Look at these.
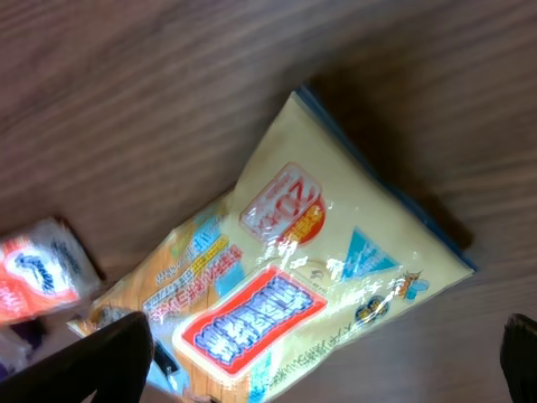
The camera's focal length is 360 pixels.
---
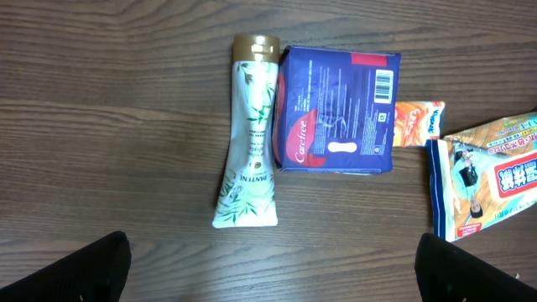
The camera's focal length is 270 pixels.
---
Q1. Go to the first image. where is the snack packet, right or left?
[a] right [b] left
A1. [b] left

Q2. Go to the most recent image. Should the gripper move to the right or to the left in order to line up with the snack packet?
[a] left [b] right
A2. [b] right

